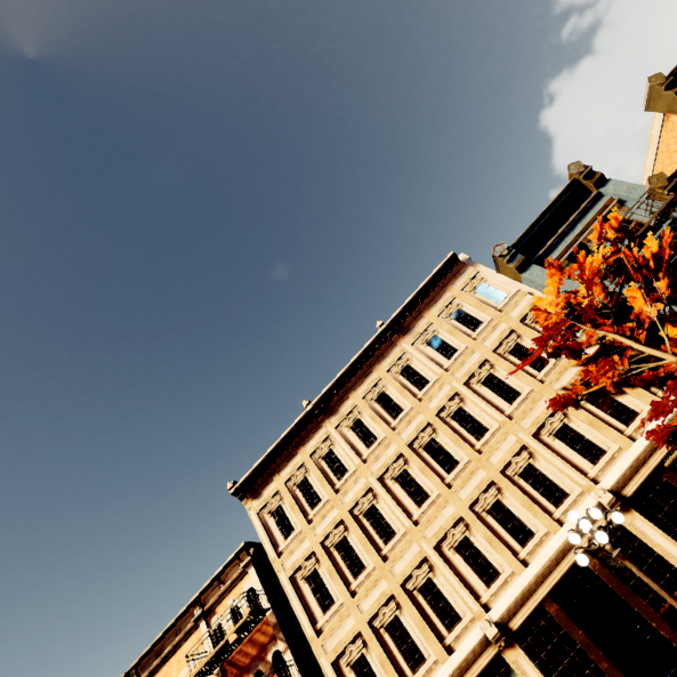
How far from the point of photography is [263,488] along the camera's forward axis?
54.7 ft

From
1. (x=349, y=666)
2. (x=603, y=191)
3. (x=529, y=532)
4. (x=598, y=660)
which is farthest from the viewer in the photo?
(x=603, y=191)

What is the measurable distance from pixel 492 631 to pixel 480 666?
1007 mm

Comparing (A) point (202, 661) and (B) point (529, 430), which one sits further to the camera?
(A) point (202, 661)

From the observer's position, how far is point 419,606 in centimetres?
1192

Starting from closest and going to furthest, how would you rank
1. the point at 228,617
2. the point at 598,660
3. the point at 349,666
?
the point at 598,660, the point at 349,666, the point at 228,617

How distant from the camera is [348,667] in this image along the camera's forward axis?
12.1m

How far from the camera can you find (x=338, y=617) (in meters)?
12.8

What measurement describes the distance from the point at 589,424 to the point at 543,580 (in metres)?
4.88

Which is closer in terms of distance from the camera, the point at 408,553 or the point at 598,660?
the point at 598,660

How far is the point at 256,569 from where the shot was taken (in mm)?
16232

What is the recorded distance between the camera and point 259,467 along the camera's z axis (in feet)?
54.9

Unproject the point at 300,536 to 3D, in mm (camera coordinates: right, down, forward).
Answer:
(-1458, 7828, 14776)

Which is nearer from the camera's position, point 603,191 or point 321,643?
point 321,643

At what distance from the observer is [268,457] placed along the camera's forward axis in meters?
16.7

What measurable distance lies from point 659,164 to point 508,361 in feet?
46.0

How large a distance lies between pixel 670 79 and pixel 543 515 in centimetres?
1860

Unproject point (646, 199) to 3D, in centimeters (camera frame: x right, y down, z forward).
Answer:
(1187, -535, 1355)

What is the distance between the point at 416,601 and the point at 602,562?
18.6 feet

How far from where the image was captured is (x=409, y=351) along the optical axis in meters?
16.2

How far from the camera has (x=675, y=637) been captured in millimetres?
8906

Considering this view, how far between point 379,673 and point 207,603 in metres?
8.73

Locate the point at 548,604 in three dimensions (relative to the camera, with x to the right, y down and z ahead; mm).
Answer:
(5932, 7471, 10315)
